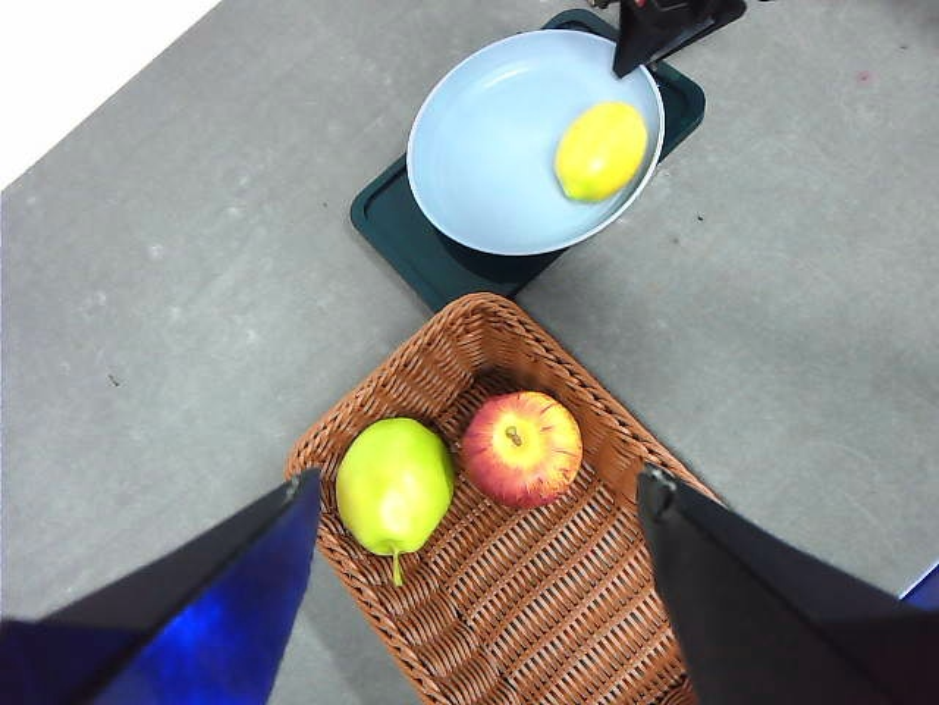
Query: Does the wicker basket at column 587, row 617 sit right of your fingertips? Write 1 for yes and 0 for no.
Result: 1
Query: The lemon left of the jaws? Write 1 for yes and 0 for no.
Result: 0
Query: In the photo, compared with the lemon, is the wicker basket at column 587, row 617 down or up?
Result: down
